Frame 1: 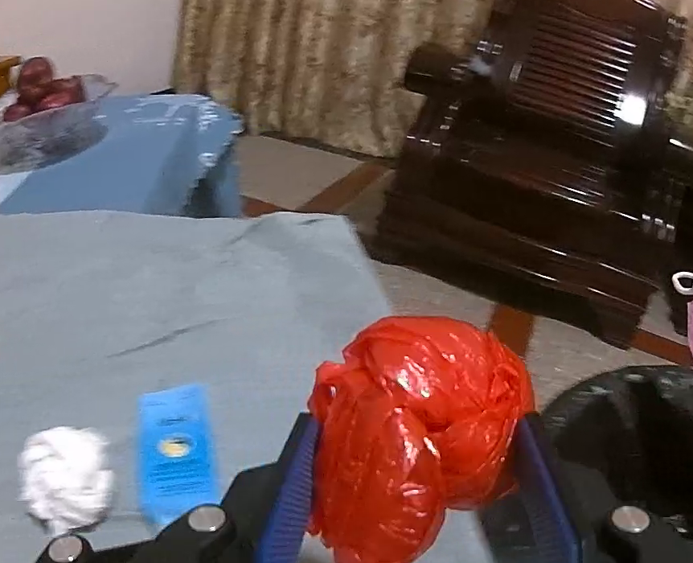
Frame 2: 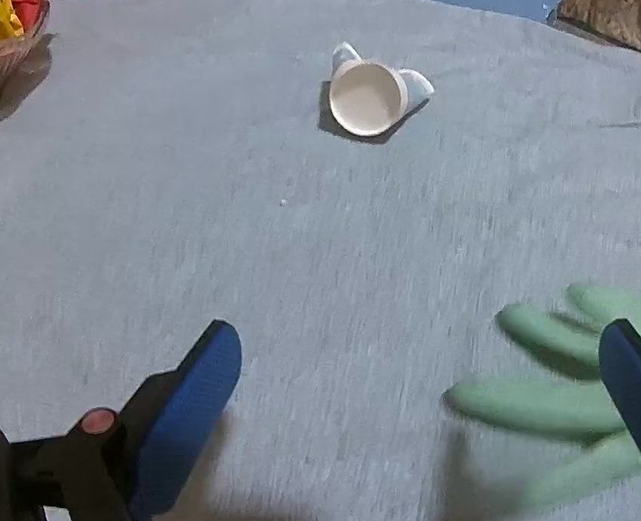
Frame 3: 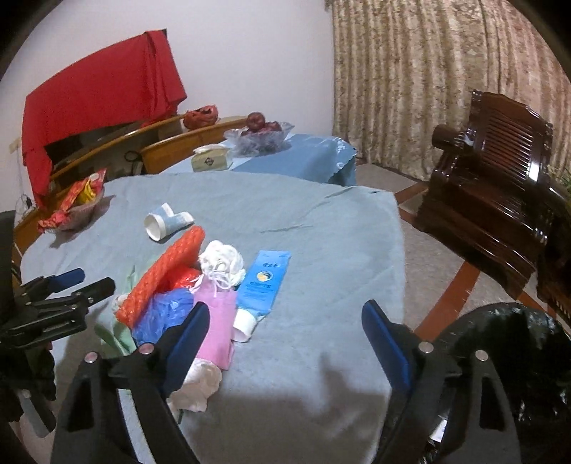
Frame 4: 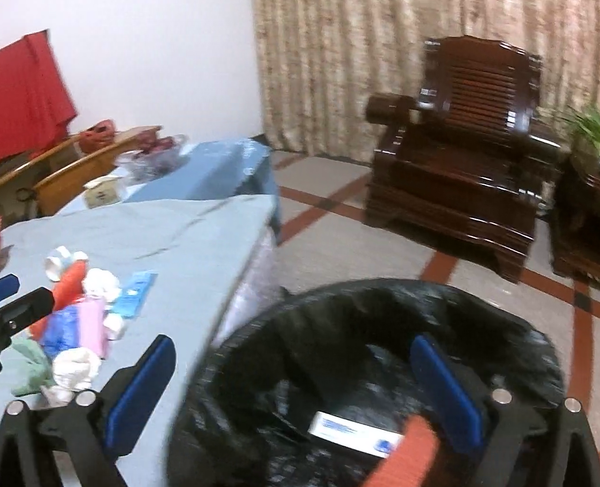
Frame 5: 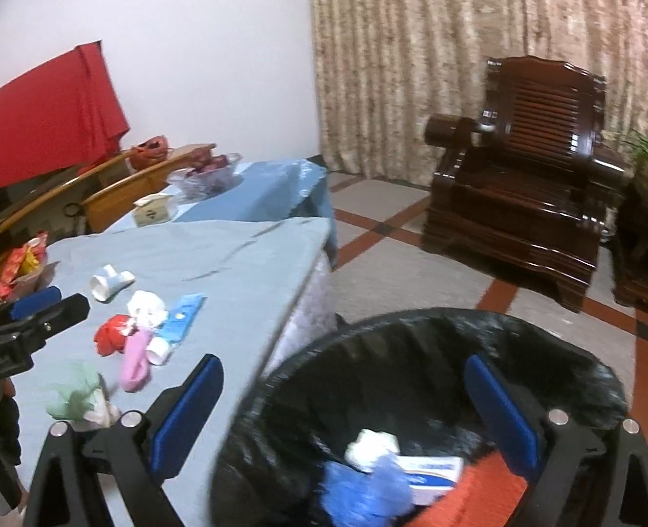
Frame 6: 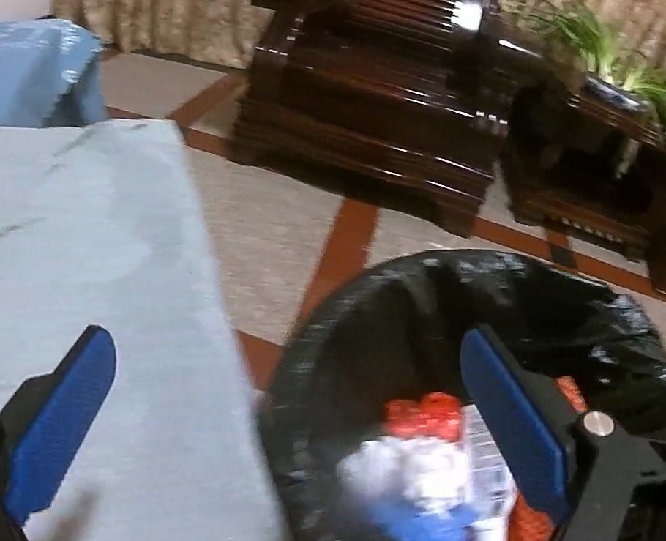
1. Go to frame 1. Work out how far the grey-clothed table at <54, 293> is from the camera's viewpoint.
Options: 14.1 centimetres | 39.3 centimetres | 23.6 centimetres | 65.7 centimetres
39.3 centimetres
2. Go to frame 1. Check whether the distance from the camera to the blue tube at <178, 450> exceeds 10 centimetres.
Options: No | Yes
Yes
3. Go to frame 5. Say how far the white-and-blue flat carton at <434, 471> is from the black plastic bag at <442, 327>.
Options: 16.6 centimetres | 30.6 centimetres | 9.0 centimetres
16.6 centimetres
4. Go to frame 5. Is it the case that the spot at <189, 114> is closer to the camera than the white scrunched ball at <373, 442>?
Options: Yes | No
No
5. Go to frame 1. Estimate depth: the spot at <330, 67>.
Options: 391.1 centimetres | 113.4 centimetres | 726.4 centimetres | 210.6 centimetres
210.6 centimetres
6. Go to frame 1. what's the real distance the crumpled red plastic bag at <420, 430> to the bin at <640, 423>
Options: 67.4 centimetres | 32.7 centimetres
32.7 centimetres
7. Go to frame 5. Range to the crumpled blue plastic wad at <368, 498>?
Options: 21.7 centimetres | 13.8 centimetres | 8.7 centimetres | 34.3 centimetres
21.7 centimetres
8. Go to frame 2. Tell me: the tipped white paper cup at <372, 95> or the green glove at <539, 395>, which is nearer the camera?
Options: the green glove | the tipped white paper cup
the green glove
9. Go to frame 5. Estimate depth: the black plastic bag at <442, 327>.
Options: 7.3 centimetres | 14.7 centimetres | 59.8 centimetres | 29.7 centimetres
29.7 centimetres
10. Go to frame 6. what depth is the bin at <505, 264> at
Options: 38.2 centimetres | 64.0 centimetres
38.2 centimetres
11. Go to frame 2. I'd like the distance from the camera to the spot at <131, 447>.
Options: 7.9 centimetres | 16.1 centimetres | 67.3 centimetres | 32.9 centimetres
7.9 centimetres
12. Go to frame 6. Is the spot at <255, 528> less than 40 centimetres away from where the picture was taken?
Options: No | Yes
Yes
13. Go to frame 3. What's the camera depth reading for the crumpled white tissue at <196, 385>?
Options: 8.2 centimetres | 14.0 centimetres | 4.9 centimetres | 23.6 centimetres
14.0 centimetres
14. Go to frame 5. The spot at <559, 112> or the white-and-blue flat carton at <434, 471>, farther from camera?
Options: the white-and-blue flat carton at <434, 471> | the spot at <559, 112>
the spot at <559, 112>
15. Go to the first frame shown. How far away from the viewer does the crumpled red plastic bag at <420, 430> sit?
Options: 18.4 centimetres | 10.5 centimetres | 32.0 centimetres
10.5 centimetres
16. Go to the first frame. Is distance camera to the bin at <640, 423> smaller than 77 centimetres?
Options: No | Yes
Yes
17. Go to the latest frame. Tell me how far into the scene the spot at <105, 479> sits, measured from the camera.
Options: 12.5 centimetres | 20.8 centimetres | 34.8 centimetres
20.8 centimetres
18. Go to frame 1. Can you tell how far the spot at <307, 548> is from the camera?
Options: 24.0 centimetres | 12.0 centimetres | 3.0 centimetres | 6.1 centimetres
24.0 centimetres
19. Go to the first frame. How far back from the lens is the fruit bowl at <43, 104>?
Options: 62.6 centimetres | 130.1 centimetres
62.6 centimetres
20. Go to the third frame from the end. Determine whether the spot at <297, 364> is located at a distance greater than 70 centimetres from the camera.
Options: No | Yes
No
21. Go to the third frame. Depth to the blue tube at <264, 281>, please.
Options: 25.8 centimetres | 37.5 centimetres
25.8 centimetres
